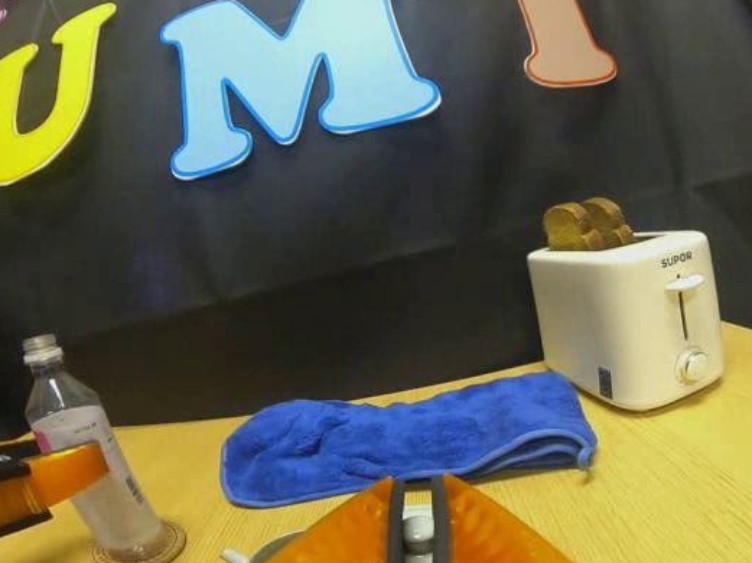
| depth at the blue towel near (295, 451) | 361 mm |
